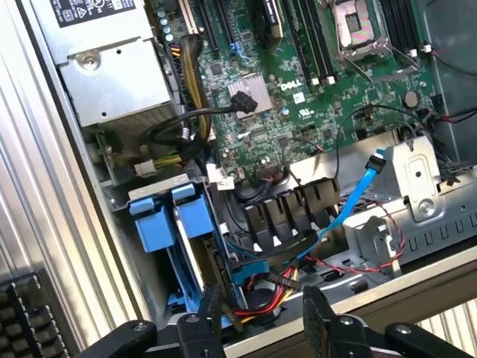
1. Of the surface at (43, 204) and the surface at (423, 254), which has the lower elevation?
The surface at (43, 204).
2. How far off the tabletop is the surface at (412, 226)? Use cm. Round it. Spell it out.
Nine centimetres.
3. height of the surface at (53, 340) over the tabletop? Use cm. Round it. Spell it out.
Three centimetres.
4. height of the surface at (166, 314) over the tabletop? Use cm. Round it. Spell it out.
Twelve centimetres.
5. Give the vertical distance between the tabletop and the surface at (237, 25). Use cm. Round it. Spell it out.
Two centimetres.
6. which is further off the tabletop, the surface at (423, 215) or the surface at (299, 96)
The surface at (423, 215).
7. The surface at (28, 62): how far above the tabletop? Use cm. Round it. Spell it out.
Zero centimetres.
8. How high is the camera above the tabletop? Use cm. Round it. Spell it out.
Thirty-eight centimetres.
